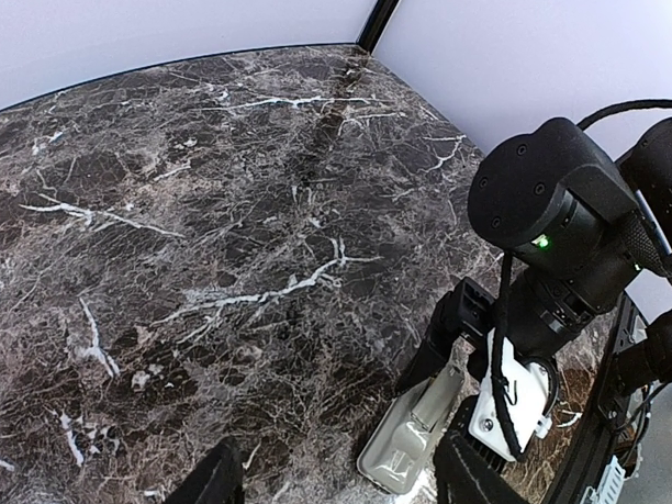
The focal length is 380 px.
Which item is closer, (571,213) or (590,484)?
(571,213)

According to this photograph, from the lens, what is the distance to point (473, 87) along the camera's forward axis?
0.637 metres

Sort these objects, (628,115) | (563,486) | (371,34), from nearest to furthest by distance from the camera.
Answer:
(563,486) → (628,115) → (371,34)

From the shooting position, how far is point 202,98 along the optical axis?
1.407 ft

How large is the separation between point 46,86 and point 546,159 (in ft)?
1.767

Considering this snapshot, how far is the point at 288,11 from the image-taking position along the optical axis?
0.550 m

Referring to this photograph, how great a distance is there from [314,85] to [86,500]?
57.0 cm

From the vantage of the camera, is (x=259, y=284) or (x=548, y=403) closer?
(x=548, y=403)

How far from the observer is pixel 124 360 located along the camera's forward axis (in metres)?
0.240

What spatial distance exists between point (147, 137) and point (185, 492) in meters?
0.389

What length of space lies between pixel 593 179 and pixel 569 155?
15 mm

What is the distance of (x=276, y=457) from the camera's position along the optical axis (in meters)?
0.243

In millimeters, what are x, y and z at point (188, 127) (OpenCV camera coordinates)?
(-168, -142, 392)

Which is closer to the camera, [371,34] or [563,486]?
[563,486]

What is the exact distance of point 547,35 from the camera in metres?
0.502

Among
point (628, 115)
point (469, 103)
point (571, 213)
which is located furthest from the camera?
point (469, 103)

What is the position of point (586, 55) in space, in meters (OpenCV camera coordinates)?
(0.416, -0.326, 0.470)

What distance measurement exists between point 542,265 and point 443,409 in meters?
0.170

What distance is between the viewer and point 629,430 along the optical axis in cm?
37.6

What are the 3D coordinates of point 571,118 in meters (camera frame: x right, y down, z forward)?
(0.406, -0.231, 0.535)

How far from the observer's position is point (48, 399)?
200 millimetres

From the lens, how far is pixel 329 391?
287mm

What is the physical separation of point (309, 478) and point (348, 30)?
76.9 centimetres
